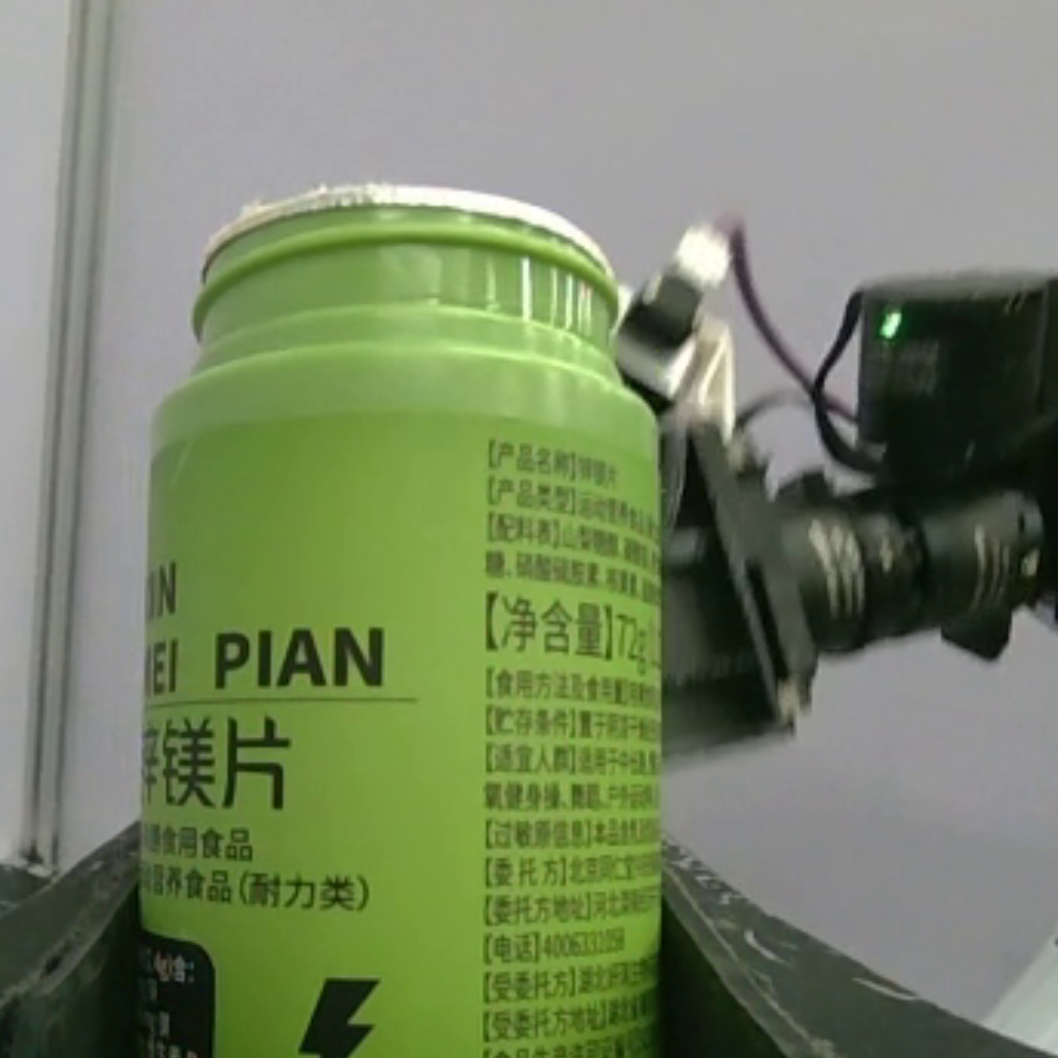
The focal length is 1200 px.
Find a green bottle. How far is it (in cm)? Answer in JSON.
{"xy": [404, 582], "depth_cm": 9.4}
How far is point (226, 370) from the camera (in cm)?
10.2
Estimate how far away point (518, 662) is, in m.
0.096
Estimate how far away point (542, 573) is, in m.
0.097
